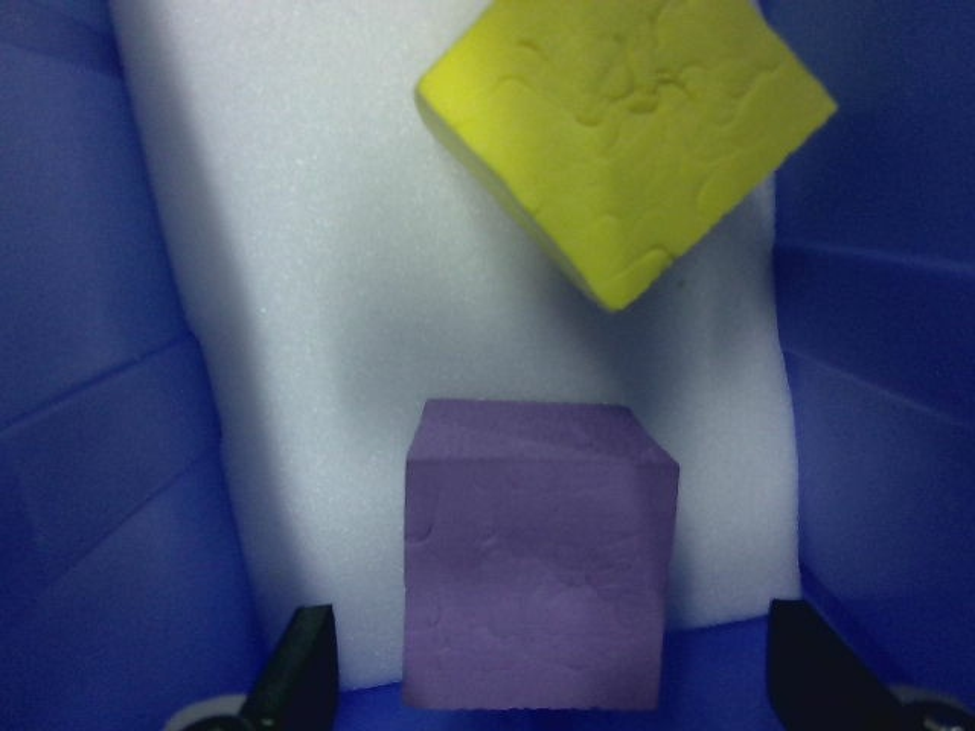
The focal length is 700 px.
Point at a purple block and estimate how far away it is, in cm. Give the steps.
Position in the image: (532, 573)
Endpoints: (404, 554), (670, 560)
Size in the image = √((670 - 404)² + (560 - 554)²) = 266 px
Real size ≈ 6.0 cm
Distance from the camera = focal length × real size / size in the image = 700 × 6.0 / 266 = 15.8 cm
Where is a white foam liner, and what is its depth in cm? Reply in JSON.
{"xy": [305, 305], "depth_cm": 20.2}
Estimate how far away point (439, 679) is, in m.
0.163
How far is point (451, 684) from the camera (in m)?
0.163
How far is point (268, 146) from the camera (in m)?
0.194
